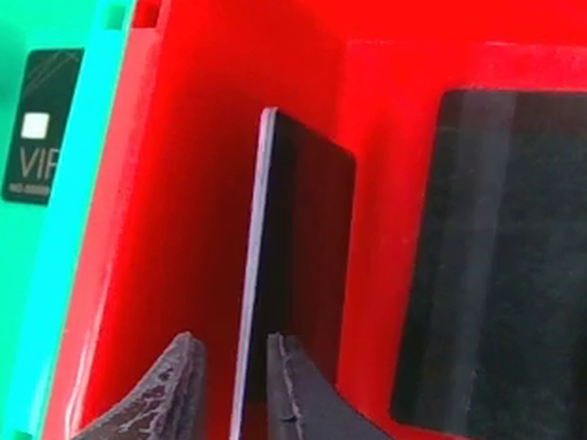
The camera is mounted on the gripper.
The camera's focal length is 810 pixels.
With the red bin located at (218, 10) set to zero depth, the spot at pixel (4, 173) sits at 0.106 m.
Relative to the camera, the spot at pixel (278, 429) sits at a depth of 0.112 m.
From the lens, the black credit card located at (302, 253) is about 0.173 m away.
